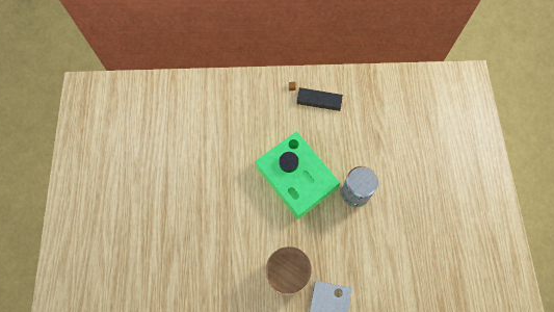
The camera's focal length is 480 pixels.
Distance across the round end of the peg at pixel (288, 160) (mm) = 48
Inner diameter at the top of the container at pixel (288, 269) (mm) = 100
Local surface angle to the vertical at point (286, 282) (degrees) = 90
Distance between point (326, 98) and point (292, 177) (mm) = 247
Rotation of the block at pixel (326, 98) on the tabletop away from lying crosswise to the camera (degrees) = 10
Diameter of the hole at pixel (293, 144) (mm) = 27
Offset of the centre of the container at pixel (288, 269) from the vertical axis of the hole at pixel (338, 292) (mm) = 124
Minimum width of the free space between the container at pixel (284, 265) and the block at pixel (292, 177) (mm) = 77
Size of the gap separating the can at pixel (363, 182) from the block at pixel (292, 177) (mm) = 9
